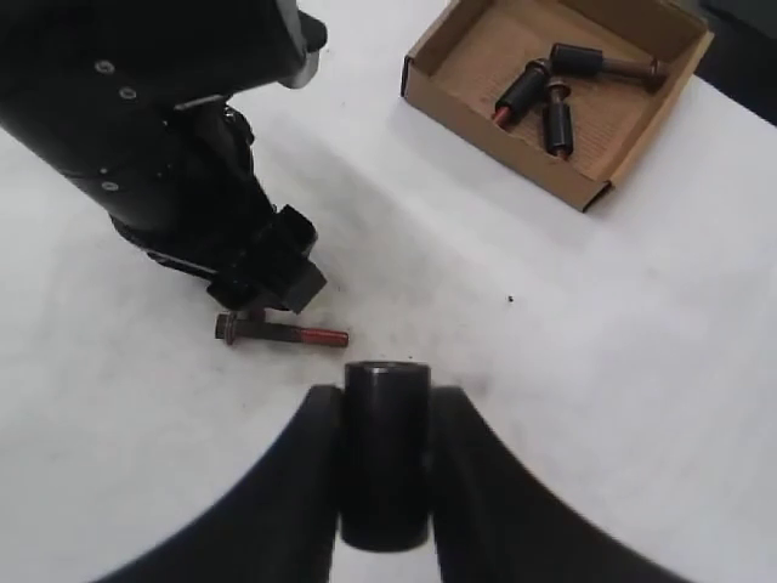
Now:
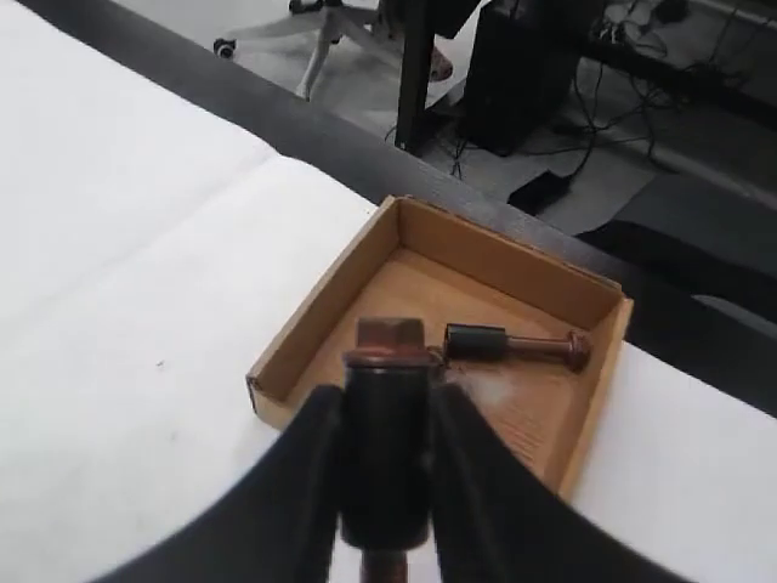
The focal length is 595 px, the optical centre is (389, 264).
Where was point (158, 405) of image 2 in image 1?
[329, 77]
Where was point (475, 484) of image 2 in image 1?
on the gripper
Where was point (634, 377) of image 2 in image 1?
[696, 104]
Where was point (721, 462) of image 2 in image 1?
[748, 169]
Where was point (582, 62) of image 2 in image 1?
out of view
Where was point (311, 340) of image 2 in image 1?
[447, 41]
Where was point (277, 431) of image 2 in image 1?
[417, 107]
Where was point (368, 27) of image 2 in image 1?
out of view
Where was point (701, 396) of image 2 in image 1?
[745, 123]
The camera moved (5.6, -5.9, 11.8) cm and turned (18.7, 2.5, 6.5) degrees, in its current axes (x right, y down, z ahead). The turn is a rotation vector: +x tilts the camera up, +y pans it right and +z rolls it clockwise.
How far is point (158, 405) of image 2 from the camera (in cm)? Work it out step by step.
In image 1: (329, 77)
Lens distortion: small
Without the rotation = (329, 77) rotated by (-18.7, -2.5, -6.5) degrees = (296, 285)
Shift in x = 296 - 158 = 138 px
Pixels from centre = 296 - 389 = -93 px
Depth = (focal length * move right - pixels from centre * move ahead) / shift = (595 * 5.6 - (-93) * 11.8) / 138 = (3332 - (-1097.4)) / 138 = 4429.4 / 138 = 32.1 cm
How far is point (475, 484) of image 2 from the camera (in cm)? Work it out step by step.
In image 1: it moves with the camera, so can't triangulate
Estimated depth: about 8.2 cm
